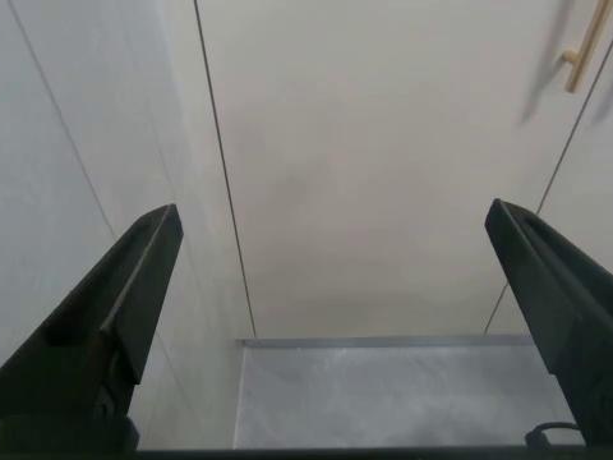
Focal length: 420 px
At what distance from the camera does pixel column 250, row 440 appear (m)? ~0.666 metres.
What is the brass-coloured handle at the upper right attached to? the pale cabinet door panel
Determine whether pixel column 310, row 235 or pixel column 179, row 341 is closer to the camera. Pixel column 179, row 341.
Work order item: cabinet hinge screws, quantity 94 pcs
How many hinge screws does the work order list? The work order lists 94 pcs of hinge screws.
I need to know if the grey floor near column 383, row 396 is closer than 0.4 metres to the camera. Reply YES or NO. NO.
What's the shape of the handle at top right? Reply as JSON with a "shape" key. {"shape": "straight bar"}
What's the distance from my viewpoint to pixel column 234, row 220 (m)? ~0.583 metres.
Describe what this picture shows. A wrist or gripper camera view with two dark gripper fingers framing pale flat door panels, one with a brass-coloured bar handle, above a grey surface and beside a light wall.
